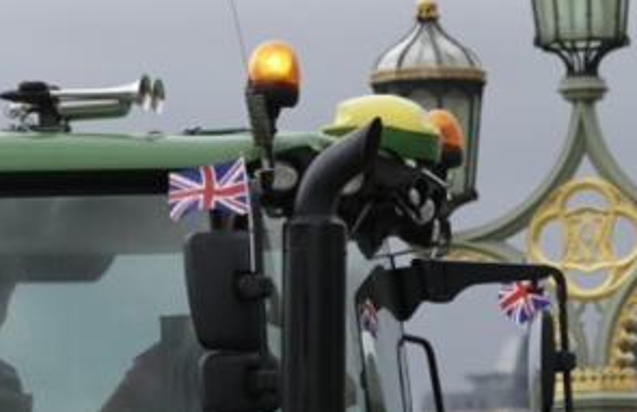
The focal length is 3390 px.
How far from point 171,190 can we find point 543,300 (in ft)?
6.22

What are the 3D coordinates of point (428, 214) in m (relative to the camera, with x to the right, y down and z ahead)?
(0.32, 0.02, 9.72)

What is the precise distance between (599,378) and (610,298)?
46 cm

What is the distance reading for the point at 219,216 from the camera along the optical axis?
8.80 meters

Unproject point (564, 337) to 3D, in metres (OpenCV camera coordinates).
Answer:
(0.72, 0.39, 9.92)

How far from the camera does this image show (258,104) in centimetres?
880

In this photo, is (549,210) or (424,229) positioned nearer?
(424,229)

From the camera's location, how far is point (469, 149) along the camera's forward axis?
1905cm

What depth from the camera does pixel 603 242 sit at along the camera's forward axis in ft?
62.5

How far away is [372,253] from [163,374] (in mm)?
1029

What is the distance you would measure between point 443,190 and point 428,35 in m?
9.66

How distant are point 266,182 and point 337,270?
0.33 metres

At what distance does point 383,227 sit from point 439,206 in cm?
21

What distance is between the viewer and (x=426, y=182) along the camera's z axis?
31.5 feet

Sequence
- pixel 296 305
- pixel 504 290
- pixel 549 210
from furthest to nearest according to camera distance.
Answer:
pixel 549 210, pixel 504 290, pixel 296 305

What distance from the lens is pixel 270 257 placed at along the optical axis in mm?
8850

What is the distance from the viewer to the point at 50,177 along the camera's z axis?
29.7ft

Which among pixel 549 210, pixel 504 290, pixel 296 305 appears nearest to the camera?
pixel 296 305

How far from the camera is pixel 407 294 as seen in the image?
32.8ft

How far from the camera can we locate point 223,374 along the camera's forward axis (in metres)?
8.38

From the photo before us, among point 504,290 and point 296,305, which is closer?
point 296,305

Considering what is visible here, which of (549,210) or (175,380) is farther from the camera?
(549,210)

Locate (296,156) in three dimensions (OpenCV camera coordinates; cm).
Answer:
(-6, -13, 900)
